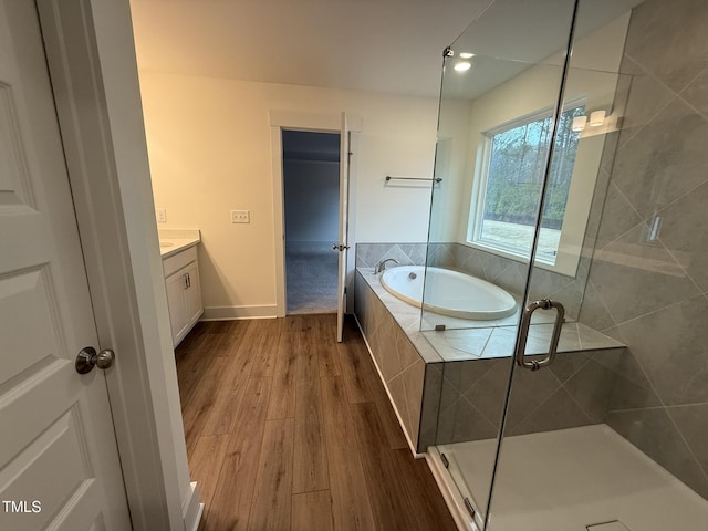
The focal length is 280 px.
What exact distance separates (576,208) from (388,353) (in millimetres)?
1581

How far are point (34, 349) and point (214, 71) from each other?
264 centimetres

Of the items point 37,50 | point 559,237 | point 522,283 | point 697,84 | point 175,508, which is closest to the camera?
point 37,50

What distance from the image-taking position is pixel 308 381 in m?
2.08

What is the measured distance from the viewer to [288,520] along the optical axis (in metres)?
1.19

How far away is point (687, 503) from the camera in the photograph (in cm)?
130

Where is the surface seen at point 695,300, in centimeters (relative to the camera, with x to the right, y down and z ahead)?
(164, 17, 135)

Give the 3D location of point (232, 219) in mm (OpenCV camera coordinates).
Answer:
(-1229, -466, 2855)

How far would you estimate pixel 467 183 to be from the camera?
2.82 metres

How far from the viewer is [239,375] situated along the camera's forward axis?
6.99 ft

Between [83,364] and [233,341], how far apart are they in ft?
6.53

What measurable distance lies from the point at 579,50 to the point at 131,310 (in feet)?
8.56

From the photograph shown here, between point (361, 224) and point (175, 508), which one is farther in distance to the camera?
point (361, 224)

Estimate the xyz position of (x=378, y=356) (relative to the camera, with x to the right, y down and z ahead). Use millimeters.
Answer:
(198, 725, 2234)

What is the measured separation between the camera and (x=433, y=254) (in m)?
2.72

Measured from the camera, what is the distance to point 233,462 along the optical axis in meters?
1.44

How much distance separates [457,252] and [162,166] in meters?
3.00

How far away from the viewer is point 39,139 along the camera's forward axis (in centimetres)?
62

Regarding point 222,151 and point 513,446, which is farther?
point 222,151

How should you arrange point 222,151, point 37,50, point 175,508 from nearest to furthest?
point 37,50
point 175,508
point 222,151

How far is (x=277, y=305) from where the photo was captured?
3.14 meters

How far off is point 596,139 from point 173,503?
110 inches

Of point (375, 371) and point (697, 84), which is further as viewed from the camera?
point (375, 371)
